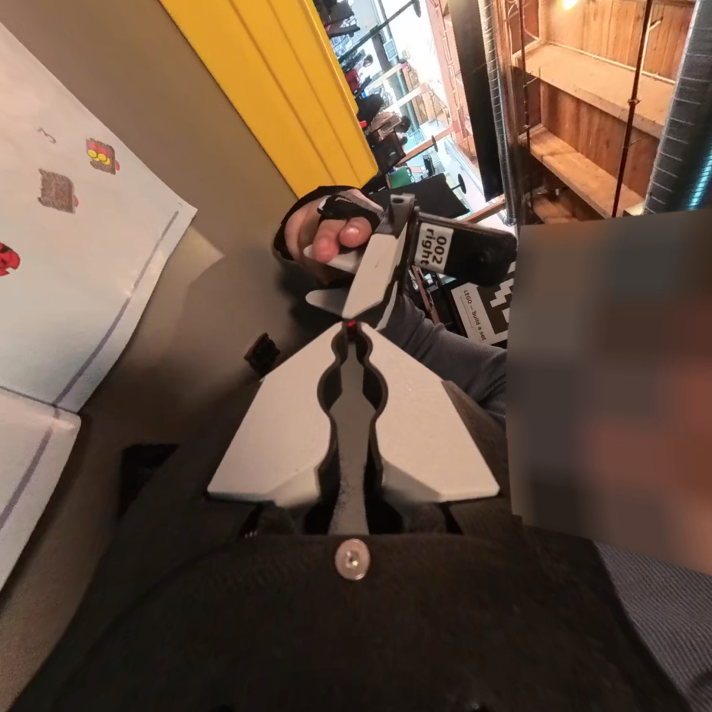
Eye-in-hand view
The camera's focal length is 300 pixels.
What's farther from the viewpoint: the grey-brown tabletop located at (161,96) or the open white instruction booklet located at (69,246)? the grey-brown tabletop
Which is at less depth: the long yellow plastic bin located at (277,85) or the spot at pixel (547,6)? the long yellow plastic bin located at (277,85)
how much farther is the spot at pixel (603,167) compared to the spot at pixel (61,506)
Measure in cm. 405.1 cm
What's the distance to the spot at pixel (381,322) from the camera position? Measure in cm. 18.5 cm
